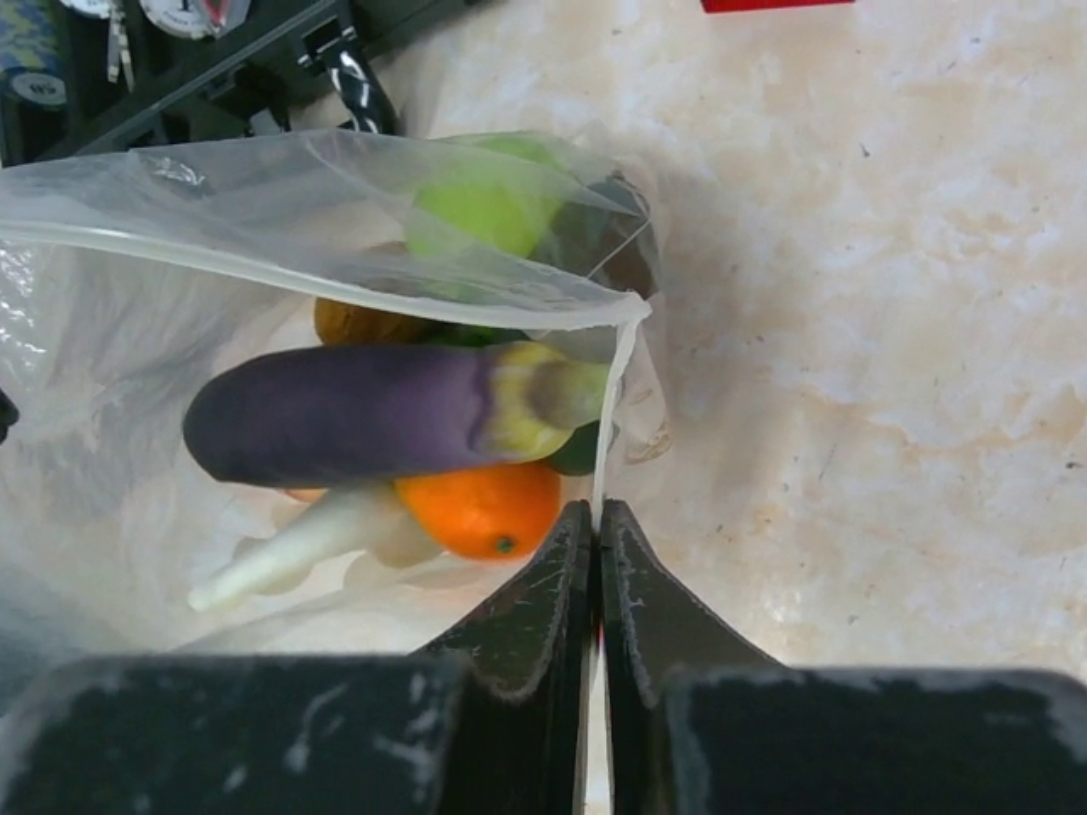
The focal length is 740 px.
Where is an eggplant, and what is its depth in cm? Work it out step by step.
Pixel: (330, 415)
Opposite edges: (392, 346), (399, 476)
Apparent size = sqrt((399 - 392)**2 + (476 - 346)**2) = 130 px
Real size ~ 3.7 cm
Depth = focal length * real size / apparent size = 740 * 3.7 / 130 = 21.1 cm
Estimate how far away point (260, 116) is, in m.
0.372
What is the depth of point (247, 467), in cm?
21.8
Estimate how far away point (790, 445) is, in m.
0.292
